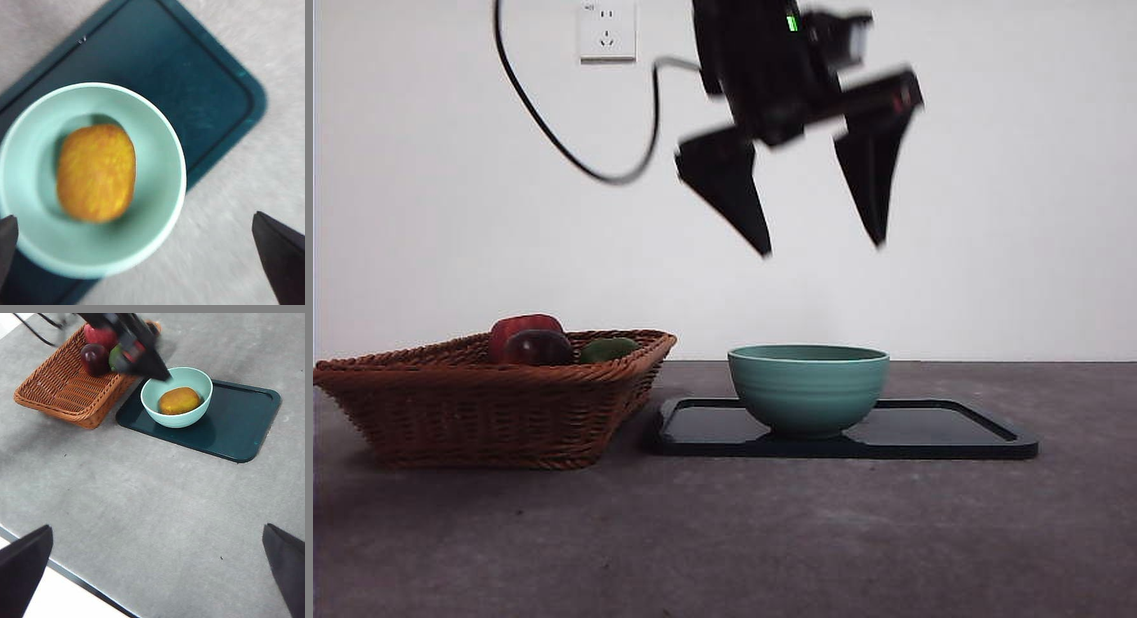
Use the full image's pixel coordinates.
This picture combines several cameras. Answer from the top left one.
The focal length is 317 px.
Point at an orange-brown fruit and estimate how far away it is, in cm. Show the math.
Location: (97, 173)
Edges: (96, 124), (96, 222)
Span in pixels = 222 - 124 = 98 px
Physical span ~ 7.0 cm
Depth = focal length * physical span / span in pixels = 317 * 7.0 / 98 = 22.6 cm
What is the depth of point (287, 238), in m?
0.10
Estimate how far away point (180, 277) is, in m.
0.26
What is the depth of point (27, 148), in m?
0.23
